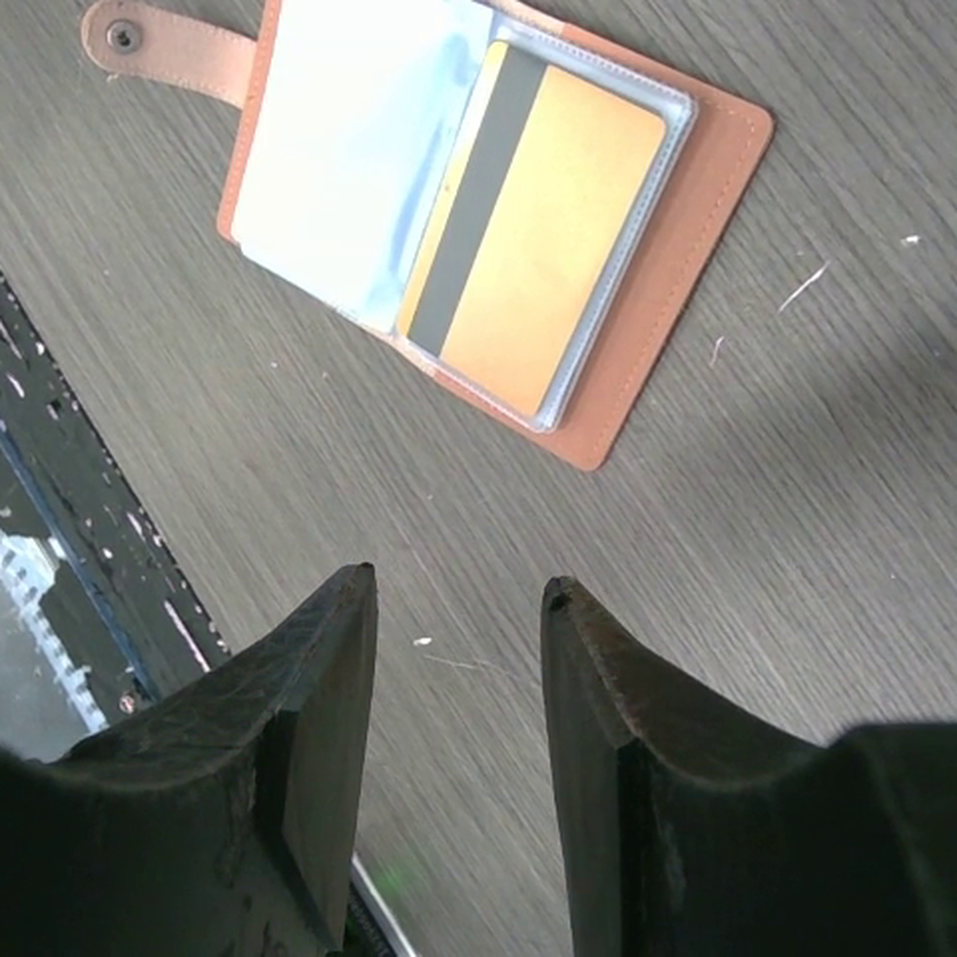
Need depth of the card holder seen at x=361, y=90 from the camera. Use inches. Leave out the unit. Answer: 9.7
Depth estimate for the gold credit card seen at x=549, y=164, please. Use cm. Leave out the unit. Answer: 22.0
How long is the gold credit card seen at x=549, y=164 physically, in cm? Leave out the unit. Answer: 8.4
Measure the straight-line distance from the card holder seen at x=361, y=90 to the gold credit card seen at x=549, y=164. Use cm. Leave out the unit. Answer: 6.6
